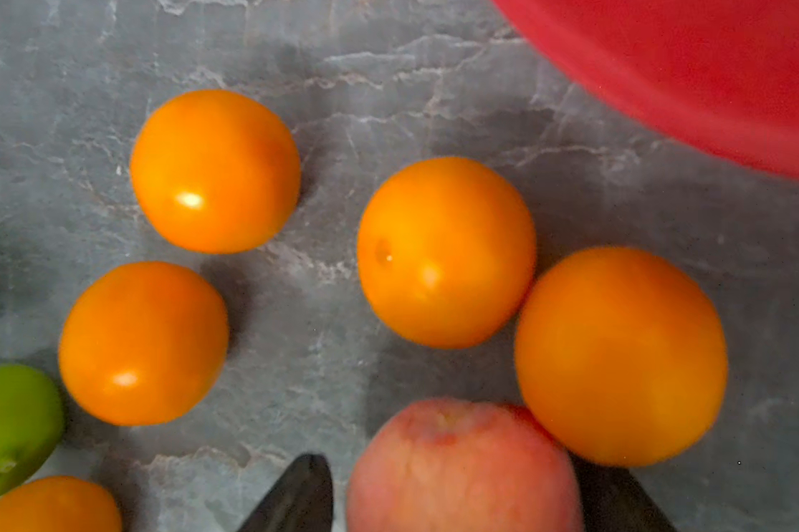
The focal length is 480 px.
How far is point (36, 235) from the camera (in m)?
0.140
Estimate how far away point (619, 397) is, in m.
0.070
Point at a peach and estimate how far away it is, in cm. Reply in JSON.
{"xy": [461, 513], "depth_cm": 7.1}
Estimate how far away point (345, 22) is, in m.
0.114
